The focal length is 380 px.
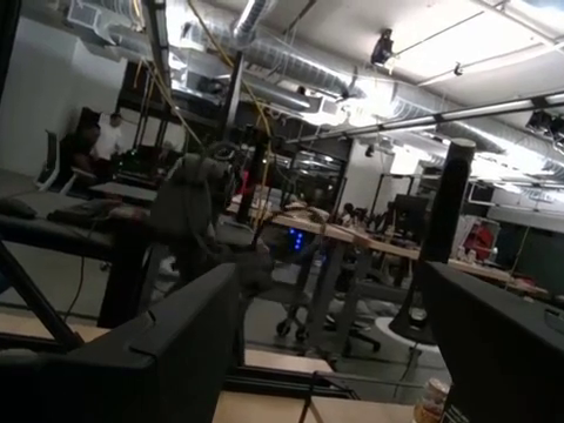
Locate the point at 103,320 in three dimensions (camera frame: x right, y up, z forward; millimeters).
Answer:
(-491, -300, 1067)

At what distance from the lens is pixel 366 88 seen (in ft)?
15.483

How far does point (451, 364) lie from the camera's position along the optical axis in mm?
88

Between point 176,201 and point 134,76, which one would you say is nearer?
point 176,201

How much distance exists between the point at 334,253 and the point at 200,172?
239.2cm

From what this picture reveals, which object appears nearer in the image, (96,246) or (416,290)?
(96,246)

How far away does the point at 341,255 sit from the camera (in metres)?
2.794

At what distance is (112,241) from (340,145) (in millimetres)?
4927

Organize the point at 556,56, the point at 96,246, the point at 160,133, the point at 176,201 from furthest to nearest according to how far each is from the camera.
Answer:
the point at 160,133, the point at 556,56, the point at 96,246, the point at 176,201

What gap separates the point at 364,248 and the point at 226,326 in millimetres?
2741

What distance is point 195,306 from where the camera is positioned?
78 millimetres

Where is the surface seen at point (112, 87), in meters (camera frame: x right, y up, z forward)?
(-2.294, 1.678, 5.230)

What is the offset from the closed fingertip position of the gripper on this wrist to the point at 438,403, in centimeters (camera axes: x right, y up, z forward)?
(18.3, -22.3, 36.1)

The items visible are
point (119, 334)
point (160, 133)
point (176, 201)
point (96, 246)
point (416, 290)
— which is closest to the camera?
point (119, 334)

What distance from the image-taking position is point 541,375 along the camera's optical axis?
60 millimetres

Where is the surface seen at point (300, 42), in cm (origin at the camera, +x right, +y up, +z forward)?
(22.3, 202.5, 458.2)

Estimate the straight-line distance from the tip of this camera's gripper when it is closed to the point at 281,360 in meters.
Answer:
0.864

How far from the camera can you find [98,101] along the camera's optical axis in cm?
518.0

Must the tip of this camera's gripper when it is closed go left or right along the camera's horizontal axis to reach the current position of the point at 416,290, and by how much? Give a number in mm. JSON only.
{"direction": "right", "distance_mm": 680}

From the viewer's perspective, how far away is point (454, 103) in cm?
495.7

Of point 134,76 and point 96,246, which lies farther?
point 134,76

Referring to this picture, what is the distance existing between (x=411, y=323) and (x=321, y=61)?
3.614 metres

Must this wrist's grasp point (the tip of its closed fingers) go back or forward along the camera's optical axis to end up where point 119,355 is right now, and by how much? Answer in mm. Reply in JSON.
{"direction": "back", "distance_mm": 49}

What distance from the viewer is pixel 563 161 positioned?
521.2 cm

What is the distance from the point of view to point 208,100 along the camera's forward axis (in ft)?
17.672

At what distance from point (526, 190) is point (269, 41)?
4.204 m

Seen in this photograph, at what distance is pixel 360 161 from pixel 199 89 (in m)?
2.515
